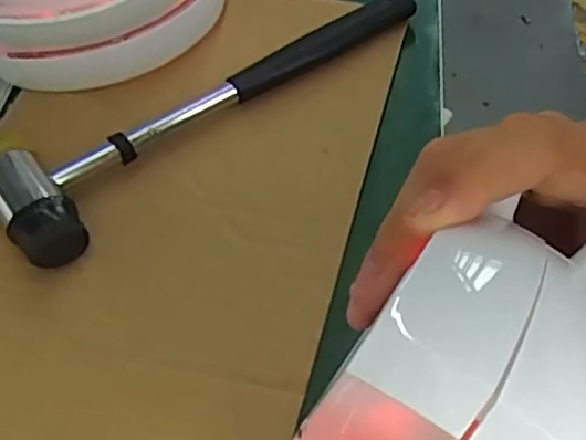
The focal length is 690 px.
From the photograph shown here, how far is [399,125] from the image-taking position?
15.30 inches

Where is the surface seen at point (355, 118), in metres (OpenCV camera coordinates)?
(0.036, -0.057, 0.385)

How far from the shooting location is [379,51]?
0.41 metres

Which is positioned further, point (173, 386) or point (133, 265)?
point (133, 265)

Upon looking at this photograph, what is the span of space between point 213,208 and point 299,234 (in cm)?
4.6

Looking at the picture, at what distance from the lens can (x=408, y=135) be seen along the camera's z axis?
383 mm

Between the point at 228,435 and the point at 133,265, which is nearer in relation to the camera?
the point at 228,435

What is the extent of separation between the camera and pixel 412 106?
1.310 ft

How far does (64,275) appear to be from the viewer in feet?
1.13

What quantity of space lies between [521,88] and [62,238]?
1300mm

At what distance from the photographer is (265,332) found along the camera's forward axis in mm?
323

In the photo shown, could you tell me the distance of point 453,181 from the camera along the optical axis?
0.17 meters

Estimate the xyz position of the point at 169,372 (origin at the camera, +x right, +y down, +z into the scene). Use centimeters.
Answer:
(-5.1, 6.4, 31.7)

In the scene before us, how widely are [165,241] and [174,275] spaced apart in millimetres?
19

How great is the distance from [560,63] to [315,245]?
1263mm

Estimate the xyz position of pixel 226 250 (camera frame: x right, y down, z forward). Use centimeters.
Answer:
(-3.1, 1.4, 34.8)

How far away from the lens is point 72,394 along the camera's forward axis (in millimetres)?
314

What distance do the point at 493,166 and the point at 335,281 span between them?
17.1 centimetres

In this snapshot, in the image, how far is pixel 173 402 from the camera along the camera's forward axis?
1.016 feet

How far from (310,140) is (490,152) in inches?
8.30
